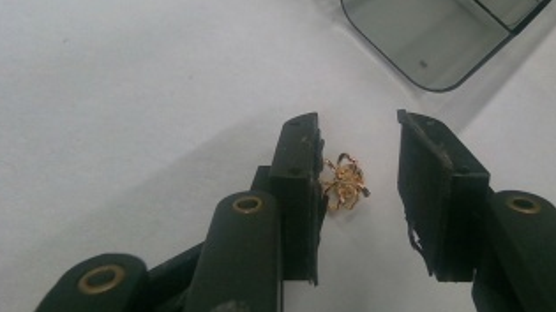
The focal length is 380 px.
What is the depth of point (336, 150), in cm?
13.1
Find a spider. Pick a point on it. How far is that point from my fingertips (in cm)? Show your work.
Where the fingertips would meet: at (353, 164), depth ≈ 11.4 cm
Spider: at (345, 185), depth ≈ 12.4 cm
Forward = object depth - fingertip depth = 12.4 - 11.4 = 1.0 cm
Right of the fingertips ≈ -0.2 cm
Down from the fingertips ≈ 0.8 cm
Straight-line distance = √(forward² + right² + down²) = √(1.0² + (-0.2)² + 0.8²) = 1.3 cm
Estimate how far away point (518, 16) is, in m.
0.195
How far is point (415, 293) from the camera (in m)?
0.117
